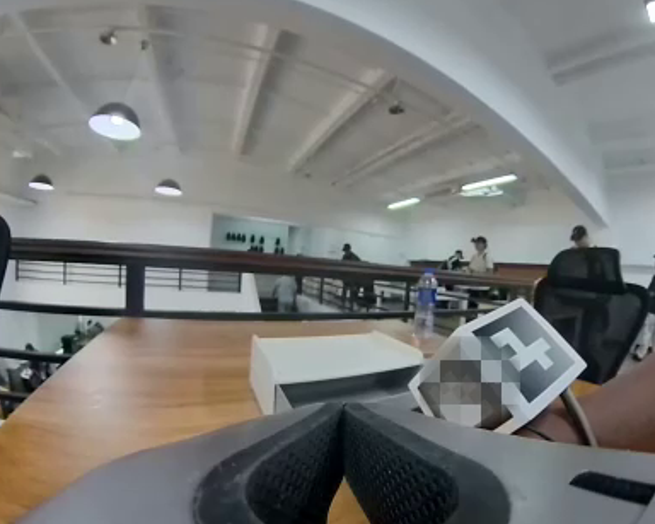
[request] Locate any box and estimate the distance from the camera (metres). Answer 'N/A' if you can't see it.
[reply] [326, 367], 0.32 metres
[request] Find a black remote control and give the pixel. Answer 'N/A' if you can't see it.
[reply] N/A
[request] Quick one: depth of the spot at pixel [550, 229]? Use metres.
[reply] 4.12 metres
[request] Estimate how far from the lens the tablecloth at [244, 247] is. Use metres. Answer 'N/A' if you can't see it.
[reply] N/A
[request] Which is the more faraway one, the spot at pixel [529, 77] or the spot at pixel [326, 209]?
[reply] the spot at pixel [326, 209]
